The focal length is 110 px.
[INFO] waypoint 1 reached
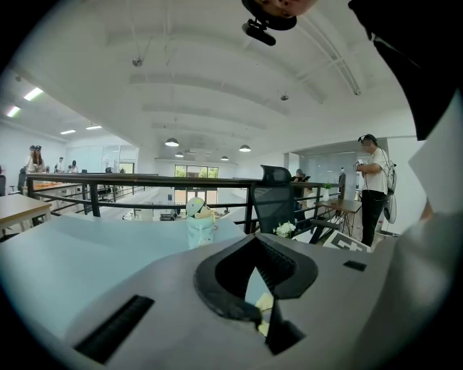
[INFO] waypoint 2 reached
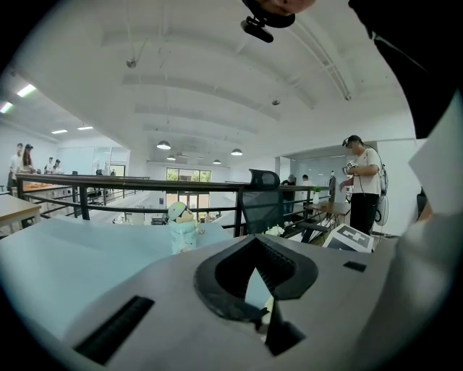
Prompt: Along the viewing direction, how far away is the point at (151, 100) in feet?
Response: Maybe 8.7 ft.

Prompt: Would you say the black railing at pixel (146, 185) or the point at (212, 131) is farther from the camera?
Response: The point at (212, 131) is the more distant one.

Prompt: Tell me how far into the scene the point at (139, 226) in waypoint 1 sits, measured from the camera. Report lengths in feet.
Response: The depth is 1.5 ft.

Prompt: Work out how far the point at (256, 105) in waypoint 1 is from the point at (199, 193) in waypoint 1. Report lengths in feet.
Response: I'd say 17.5 ft.

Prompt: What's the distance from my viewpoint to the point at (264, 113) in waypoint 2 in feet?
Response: Approximately 11.8 ft.

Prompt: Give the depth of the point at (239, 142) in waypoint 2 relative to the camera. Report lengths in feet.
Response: Its depth is about 19.9 ft.

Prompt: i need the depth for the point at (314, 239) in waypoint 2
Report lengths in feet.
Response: 5.3 ft from the camera.

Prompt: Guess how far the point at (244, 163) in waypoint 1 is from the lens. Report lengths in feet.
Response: I'd say 20.5 ft.

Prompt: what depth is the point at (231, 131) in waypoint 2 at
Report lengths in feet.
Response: Somewhere near 16.1 ft.

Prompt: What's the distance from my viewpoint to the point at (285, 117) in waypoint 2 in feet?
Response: Maybe 12.3 ft.

